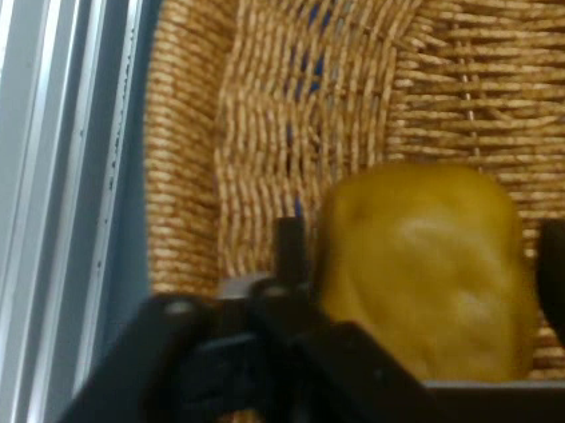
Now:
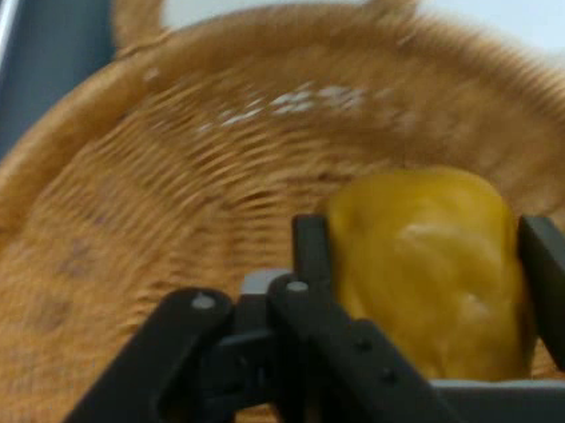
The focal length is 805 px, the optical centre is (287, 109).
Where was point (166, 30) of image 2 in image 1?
out of view
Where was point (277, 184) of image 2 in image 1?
out of view
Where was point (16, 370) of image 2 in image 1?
[270, 141]
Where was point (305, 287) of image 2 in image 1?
on the gripper
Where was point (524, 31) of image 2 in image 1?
out of view
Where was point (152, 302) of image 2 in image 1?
[432, 53]
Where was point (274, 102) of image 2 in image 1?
out of view
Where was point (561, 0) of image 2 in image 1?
out of view
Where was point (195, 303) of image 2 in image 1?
on the gripper
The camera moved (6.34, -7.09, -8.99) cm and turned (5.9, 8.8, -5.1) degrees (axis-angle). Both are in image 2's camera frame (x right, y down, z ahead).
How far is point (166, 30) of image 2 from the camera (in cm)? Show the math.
In image 1: out of view, so can't triangulate
Depth ≈ 29.8 cm
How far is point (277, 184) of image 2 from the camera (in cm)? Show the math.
In image 1: out of view, so can't triangulate
Depth ≈ 34.7 cm
